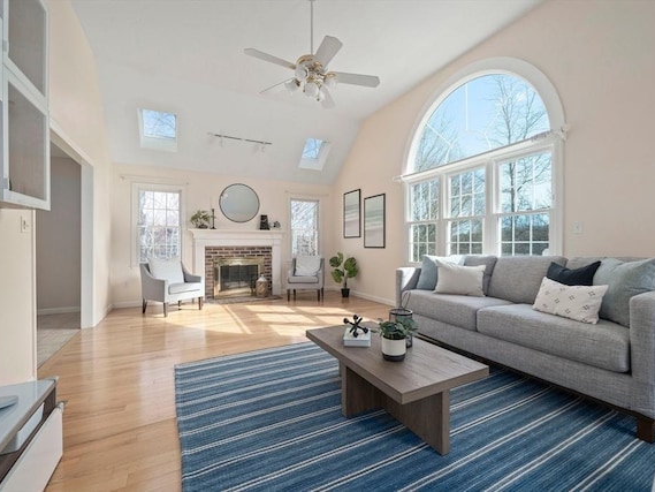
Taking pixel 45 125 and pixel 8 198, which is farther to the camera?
pixel 45 125

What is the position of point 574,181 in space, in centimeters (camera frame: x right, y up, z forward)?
(227, 59, 279)

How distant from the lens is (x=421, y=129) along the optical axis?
4538mm

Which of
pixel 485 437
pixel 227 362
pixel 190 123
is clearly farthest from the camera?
pixel 190 123

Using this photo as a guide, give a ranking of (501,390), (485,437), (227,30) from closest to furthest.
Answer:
(485,437) → (501,390) → (227,30)

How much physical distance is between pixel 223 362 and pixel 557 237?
3.30 m

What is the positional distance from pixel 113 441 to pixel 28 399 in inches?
22.7

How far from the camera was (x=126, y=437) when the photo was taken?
1756 mm

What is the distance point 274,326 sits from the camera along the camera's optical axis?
3925 mm

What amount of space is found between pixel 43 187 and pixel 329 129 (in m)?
4.71

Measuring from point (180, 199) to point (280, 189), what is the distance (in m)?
1.85

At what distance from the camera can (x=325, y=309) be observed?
495cm

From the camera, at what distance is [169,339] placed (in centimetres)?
345

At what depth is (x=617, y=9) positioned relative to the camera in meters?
2.46

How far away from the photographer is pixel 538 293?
250 cm

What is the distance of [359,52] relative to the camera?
3645 mm

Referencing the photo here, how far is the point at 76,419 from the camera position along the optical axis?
6.31 ft

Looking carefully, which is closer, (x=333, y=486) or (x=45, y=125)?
(x=333, y=486)

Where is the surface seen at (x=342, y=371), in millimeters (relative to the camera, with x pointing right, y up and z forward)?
(98, -775, 1935)

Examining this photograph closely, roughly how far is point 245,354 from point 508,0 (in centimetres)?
413

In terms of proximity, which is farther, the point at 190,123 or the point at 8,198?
the point at 190,123

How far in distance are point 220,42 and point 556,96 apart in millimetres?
3531

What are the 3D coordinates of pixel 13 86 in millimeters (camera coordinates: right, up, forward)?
(-1509, 765, 1571)
